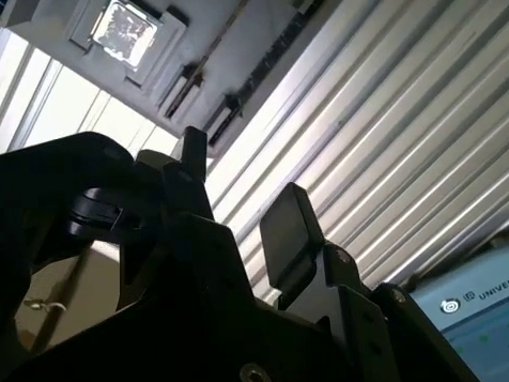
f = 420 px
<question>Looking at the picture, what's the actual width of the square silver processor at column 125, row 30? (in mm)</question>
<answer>36</answer>
